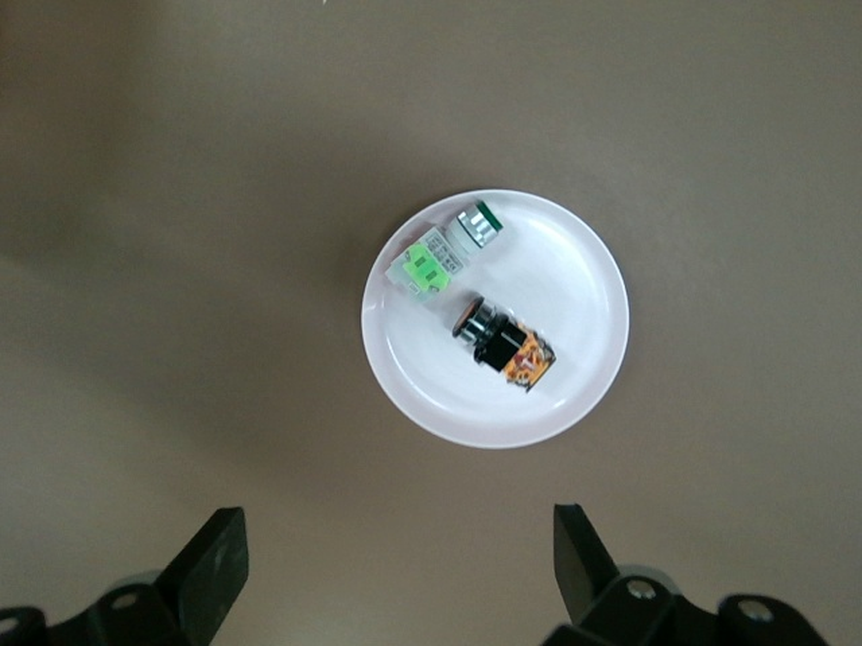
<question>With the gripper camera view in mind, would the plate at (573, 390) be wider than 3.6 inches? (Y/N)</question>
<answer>Y</answer>
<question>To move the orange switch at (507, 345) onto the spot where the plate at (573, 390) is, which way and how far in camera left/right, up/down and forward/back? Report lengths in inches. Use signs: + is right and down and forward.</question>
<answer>[+2.0, +1.4, +1.0]</answer>
